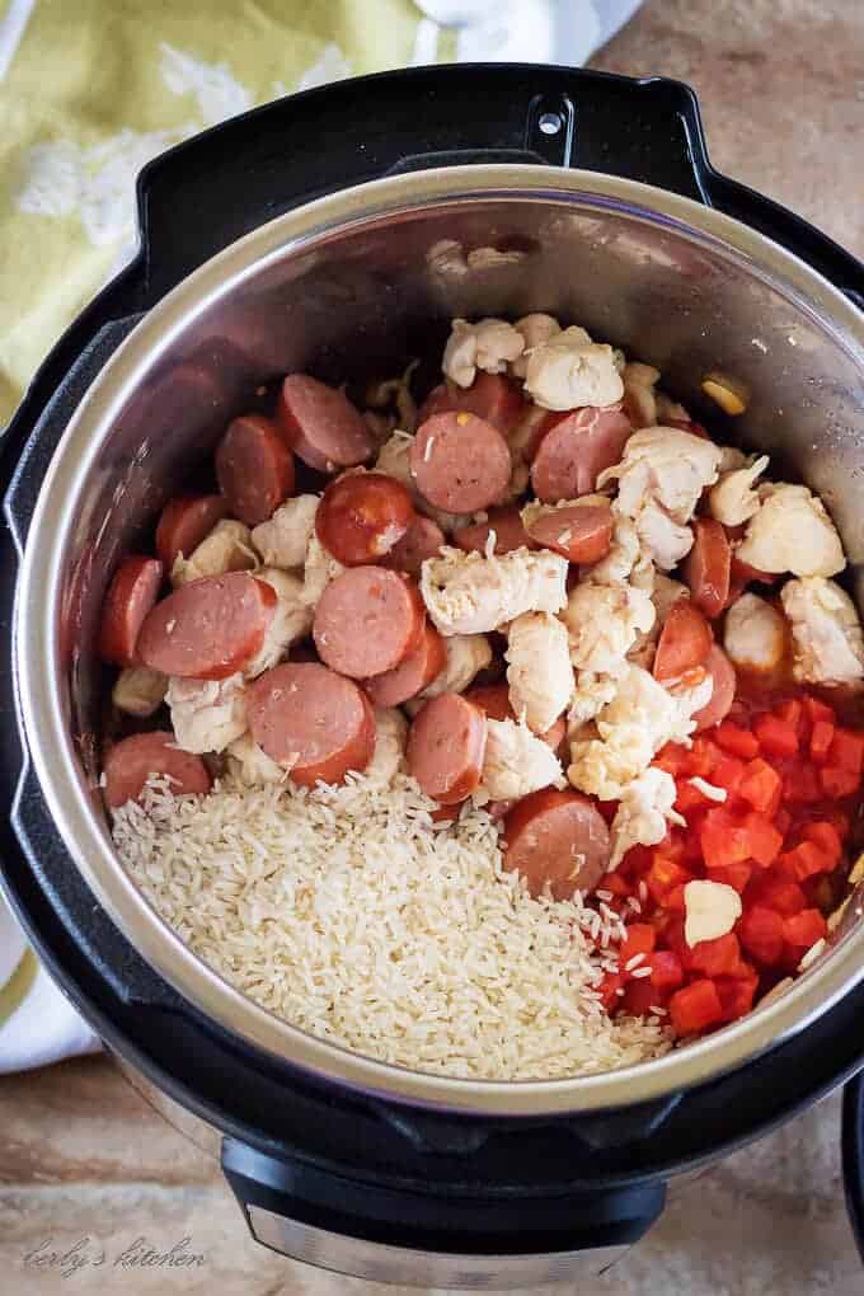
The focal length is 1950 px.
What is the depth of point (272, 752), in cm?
51.5
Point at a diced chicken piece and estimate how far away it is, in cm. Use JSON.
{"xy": [491, 588], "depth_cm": 51.9}
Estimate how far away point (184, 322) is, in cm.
49.0
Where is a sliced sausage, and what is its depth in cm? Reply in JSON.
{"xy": [207, 627], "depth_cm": 51.5}
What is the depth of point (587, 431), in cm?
53.7
